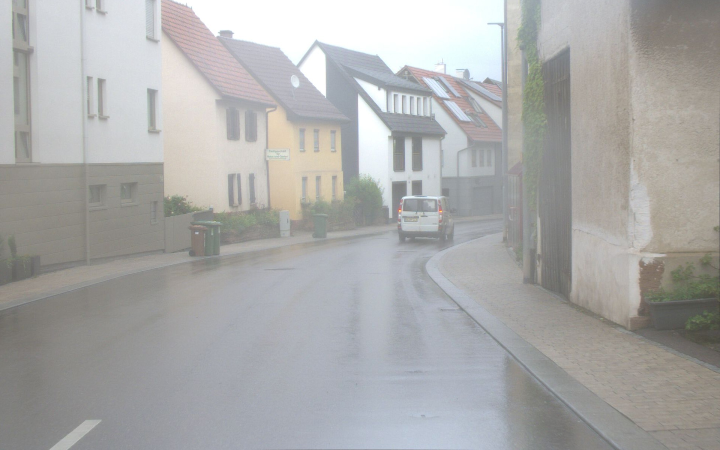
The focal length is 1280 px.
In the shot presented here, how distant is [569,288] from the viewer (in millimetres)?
21115

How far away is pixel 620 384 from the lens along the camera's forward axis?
35.4 ft

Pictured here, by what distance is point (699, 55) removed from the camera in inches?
571

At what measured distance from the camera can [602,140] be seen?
676 inches

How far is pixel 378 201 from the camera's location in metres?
74.3

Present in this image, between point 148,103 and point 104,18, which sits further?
point 148,103

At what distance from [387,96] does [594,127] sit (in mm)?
61790

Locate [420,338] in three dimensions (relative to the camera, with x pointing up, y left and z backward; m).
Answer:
(-1.37, -0.74, -15.01)

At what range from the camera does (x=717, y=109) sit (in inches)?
571

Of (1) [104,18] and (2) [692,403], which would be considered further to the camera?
(1) [104,18]

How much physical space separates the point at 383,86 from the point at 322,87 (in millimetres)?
10436

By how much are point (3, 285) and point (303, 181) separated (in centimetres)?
3866

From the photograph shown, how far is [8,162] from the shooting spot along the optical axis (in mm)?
27626

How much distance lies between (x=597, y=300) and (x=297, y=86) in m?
48.6

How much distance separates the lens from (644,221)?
577 inches

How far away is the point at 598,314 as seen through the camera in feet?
56.3

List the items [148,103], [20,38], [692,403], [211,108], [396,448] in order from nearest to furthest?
[396,448]
[692,403]
[20,38]
[148,103]
[211,108]

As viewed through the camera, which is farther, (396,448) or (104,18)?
(104,18)

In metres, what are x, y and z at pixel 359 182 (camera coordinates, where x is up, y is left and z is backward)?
(2.21, -0.12, -75.29)

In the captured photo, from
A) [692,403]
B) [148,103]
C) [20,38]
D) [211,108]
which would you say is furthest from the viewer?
[211,108]

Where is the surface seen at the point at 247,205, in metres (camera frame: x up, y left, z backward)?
(0.61, 4.53, -52.82)

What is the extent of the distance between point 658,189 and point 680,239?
0.61 m

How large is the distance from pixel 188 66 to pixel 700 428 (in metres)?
43.7
